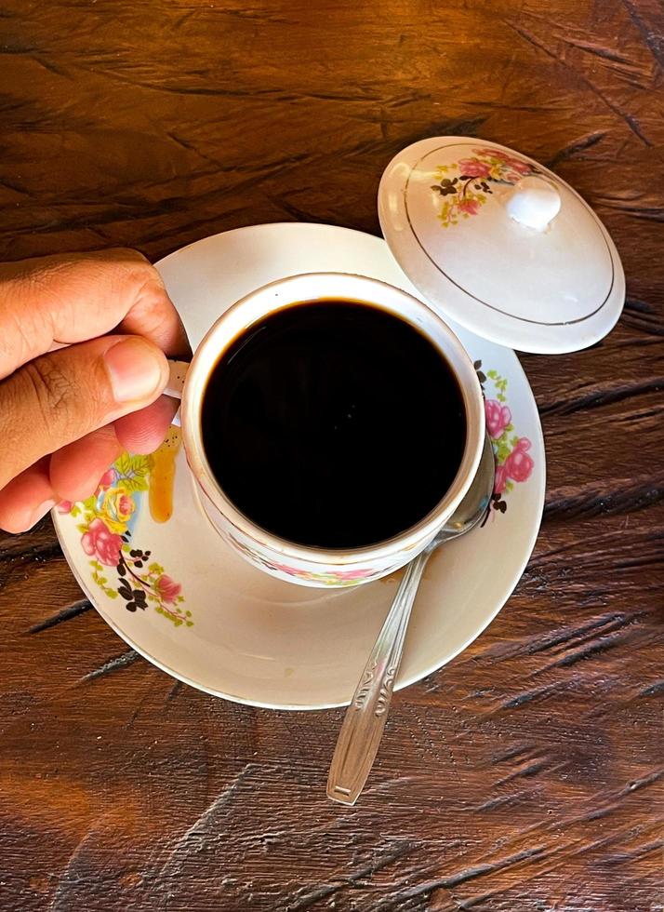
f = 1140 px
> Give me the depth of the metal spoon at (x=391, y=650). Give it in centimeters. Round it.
32 cm
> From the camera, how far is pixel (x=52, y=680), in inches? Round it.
13 in
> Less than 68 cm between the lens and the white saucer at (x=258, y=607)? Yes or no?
yes
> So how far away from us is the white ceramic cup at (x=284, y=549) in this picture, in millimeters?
293 mm
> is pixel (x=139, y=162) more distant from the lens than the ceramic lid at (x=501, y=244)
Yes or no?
yes
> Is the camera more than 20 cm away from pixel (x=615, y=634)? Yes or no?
yes
